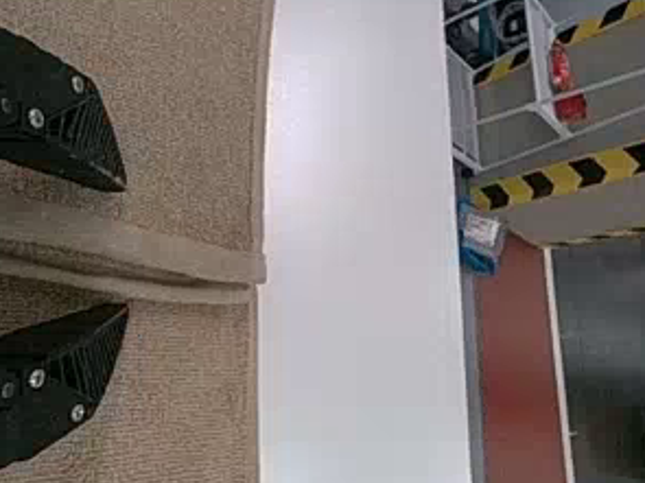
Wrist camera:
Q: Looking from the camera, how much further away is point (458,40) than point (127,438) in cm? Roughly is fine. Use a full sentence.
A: Relative to point (127,438), point (458,40) is further back by 230 centimeters.
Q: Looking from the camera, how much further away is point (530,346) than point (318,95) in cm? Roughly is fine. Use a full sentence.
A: Relative to point (318,95), point (530,346) is further back by 215 centimeters.
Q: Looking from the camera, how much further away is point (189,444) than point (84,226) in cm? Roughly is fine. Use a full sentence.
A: Relative to point (84,226), point (189,444) is further back by 3 centimeters.
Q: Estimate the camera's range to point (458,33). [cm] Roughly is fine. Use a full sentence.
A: The z-distance from the camera to point (458,33) is 250 centimeters.
